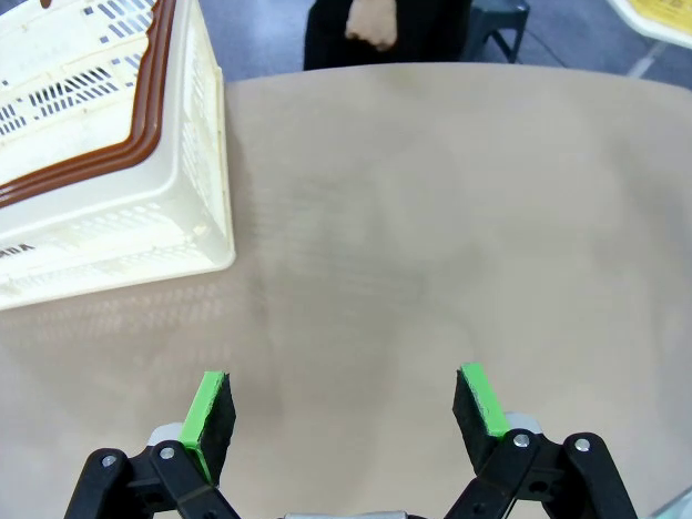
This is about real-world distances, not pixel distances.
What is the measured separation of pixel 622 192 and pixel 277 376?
0.458 meters

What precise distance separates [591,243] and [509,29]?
1.361m

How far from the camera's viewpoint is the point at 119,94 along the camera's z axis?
0.400 metres

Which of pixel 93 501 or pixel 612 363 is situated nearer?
pixel 93 501

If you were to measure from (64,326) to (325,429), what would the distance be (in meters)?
0.289

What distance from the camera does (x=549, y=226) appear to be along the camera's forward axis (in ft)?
1.308

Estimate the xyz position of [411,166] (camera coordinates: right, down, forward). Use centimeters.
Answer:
(6.9, -9.7, 41.2)

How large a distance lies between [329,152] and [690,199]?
1.726ft

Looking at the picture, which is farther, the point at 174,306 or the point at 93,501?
the point at 174,306

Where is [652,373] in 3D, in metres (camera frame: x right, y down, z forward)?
(0.350, 0.128, 0.351)

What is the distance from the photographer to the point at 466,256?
0.385 metres

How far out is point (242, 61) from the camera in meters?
1.497

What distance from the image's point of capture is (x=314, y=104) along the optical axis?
1.415 feet

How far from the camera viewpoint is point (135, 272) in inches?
13.13

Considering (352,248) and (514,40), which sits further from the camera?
(514,40)

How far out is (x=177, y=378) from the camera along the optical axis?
0.340 meters

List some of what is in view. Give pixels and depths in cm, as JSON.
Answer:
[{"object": "cream latticed basket", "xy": [114, 205], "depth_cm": 21.1}]

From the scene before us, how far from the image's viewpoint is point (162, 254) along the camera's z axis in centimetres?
30.1
